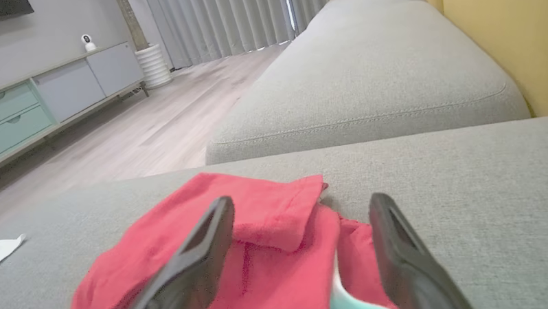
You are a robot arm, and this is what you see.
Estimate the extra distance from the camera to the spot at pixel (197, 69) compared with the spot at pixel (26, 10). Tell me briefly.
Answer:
About 114 cm.
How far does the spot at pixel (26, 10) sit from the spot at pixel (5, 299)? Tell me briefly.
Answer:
~293 cm
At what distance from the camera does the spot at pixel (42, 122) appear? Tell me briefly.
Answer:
Estimated at 223 cm.
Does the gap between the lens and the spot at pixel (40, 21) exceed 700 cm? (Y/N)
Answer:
N
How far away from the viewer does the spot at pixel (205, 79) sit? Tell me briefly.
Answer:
312 cm, roughly.
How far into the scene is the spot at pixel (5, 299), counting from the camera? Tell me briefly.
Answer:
I'd say 30 cm.
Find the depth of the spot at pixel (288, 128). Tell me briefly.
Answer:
Depth: 58 cm.
